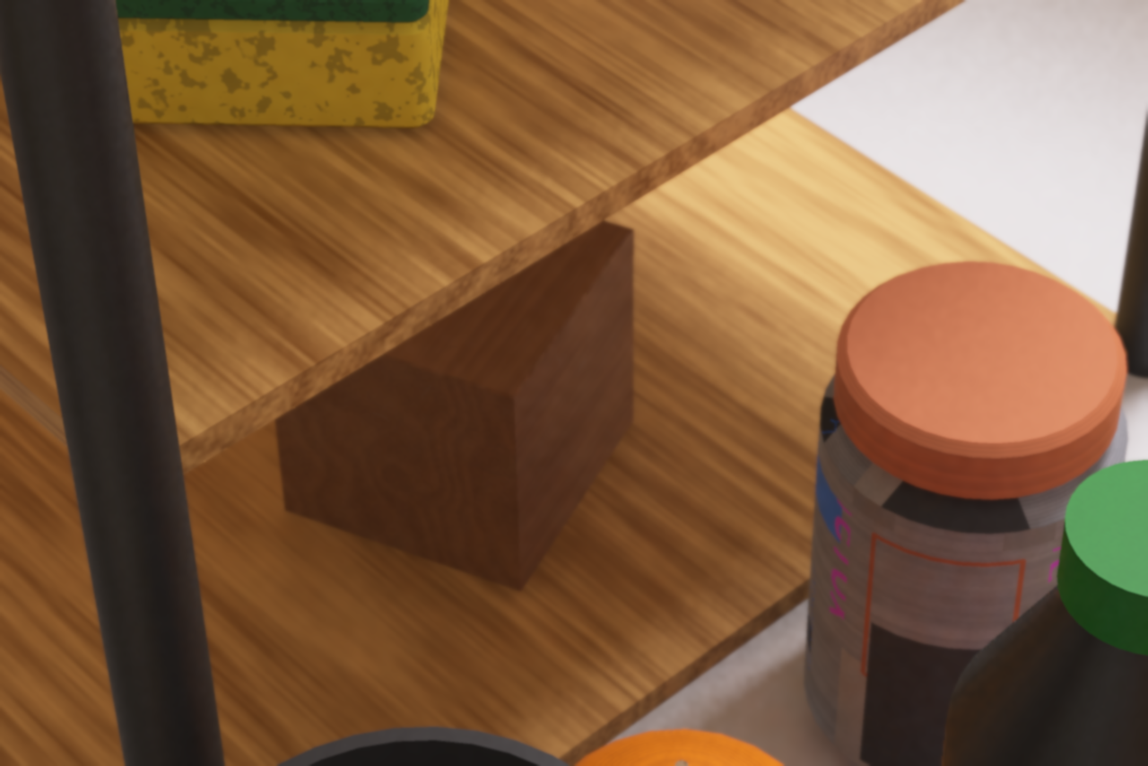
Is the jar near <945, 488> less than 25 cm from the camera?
nope
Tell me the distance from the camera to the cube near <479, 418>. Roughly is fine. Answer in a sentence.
From the lens, the cube near <479, 418> is about 63 cm away.
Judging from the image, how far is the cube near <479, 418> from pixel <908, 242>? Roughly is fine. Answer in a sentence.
Measured point to point, the cube near <479, 418> and pixel <908, 242> are 16 cm apart.
